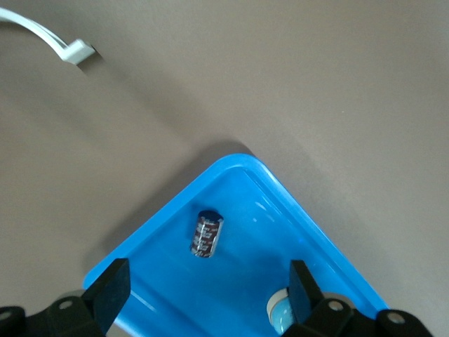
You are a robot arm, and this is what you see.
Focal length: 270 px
**Longest side of the dark maroon capacitor — how long? I need it in cm.**
5.1

**is the dark maroon capacitor thinner than 6 centimeters across**
Yes

**camera to the white curved clip distance pls
I need it in cm.**
24.3

